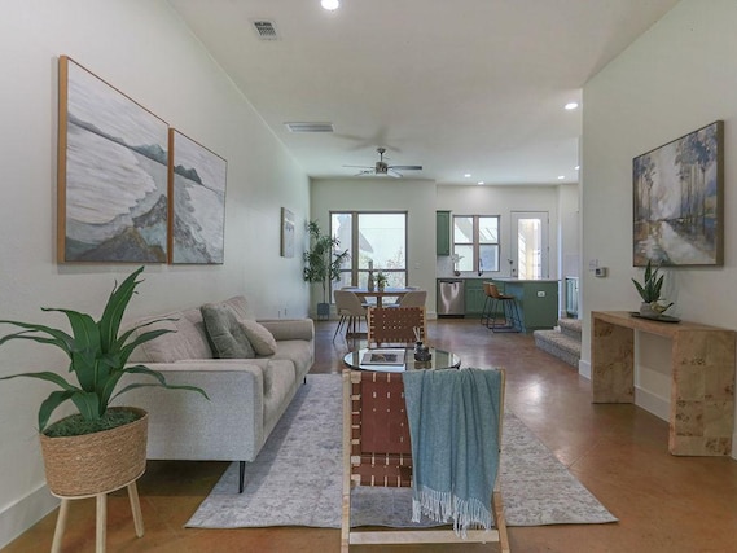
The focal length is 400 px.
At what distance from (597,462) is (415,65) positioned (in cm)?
347

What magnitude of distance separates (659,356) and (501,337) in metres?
3.35

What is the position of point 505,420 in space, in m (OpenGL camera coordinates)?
(1.05, -1.09, -3.00)

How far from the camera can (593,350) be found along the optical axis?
3.30 m

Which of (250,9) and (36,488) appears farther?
(250,9)

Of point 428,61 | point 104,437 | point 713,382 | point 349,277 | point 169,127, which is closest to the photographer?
point 104,437

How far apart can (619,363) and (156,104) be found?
406 cm

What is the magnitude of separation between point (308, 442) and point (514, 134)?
16.2ft

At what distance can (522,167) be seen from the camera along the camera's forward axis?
7.47 m

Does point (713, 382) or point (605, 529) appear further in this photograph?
point (713, 382)

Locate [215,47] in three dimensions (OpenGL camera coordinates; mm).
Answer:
(-1277, 1926, -3400)

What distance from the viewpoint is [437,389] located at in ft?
4.62

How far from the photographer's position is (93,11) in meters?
2.14

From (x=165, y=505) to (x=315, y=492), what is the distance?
720 mm

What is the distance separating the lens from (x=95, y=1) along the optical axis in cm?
214

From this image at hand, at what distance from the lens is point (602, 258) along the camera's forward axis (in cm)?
378

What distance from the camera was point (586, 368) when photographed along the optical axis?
13.4 feet

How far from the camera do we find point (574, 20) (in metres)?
2.93

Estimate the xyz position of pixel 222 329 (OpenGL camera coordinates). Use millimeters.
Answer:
(-1026, -375, -2851)

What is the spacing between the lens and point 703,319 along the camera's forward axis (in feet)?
8.49

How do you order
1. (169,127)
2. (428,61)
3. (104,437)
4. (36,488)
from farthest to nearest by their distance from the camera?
(428,61), (169,127), (36,488), (104,437)

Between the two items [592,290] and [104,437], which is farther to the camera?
[592,290]

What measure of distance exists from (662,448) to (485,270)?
6.86 metres
